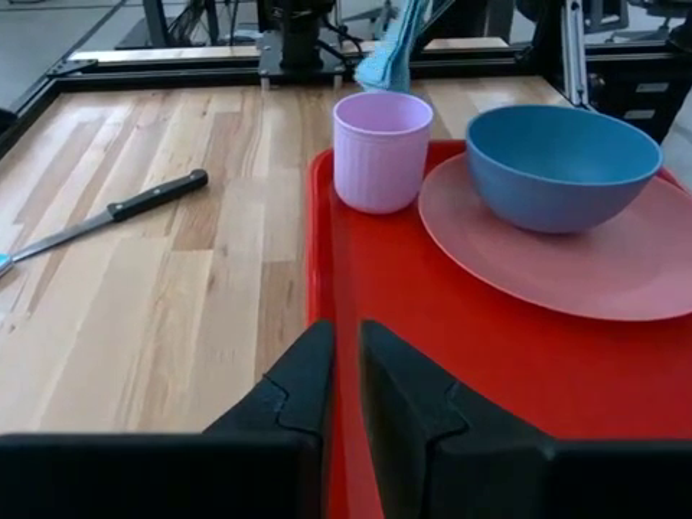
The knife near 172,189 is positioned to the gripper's left.
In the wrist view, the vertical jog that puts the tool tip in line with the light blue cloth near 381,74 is seven centimetres up.
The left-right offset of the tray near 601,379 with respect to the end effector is eighteen centimetres to the right.
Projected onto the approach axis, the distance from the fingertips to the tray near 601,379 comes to sixteen centimetres.
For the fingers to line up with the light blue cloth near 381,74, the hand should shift six centimetres to the right.
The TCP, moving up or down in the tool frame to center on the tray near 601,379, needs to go twelve centimetres down.
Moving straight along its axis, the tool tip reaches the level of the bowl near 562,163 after thirty-six centimetres.
